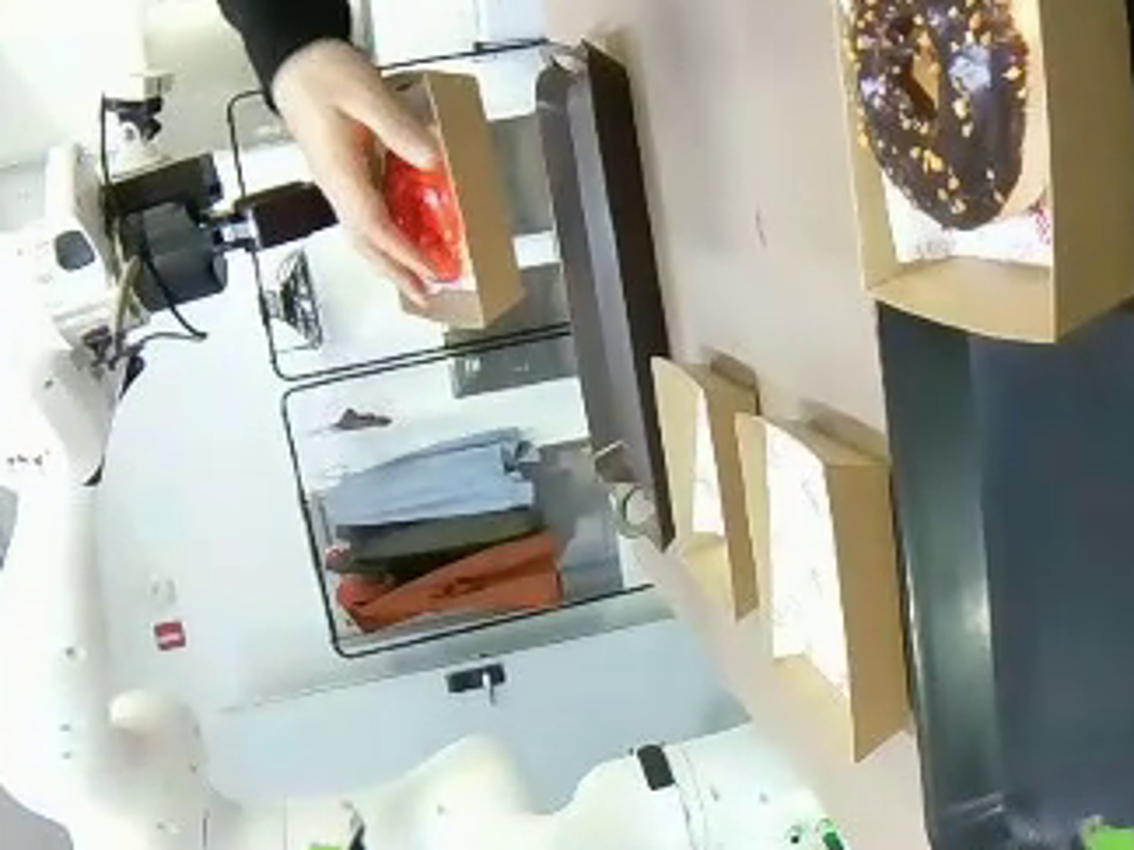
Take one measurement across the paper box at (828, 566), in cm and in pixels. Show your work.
True size ≈ 14.8 cm
Edge pixels: (809, 430), (856, 755)
Apparent size = √((856 - 809)² + (755 - 430)²) = 328 px
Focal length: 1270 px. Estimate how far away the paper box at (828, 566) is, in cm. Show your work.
Distance = focal length · true size / apparent size = 1270 · 14.8 / 328 = 57.3 cm
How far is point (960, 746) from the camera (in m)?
0.469
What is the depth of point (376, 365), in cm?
449.4
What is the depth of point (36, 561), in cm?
88.1
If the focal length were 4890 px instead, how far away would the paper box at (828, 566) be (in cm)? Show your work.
Distance = focal length · true size / apparent size = 4890 · 14.8 / 328 = 220.6 cm
